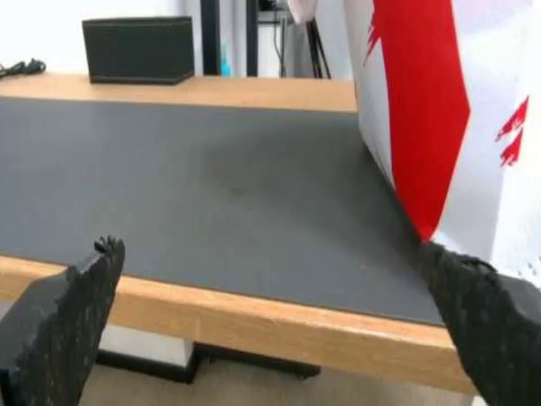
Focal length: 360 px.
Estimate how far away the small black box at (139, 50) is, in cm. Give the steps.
Physical size ≈ 22.5 cm
Opposite edges: (86, 52), (192, 50)
Size in the image = √((192 − 86)² + (52 − 50)²) = 106 px
Distance from the camera = focal length × physical size ÷ size in the image = 360 × 22.5 ÷ 106 = 76.4 cm
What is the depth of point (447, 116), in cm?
19.4
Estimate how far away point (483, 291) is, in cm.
9.7
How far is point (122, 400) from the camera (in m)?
1.183
